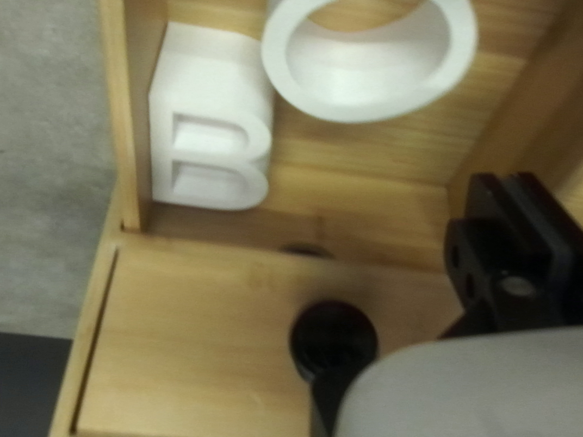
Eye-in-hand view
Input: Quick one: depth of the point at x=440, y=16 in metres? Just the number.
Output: 0.180
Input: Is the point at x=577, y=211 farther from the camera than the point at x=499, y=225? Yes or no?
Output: Yes.
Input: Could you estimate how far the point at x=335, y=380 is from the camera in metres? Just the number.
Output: 0.109
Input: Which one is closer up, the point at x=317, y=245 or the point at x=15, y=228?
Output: point at x=317, y=245
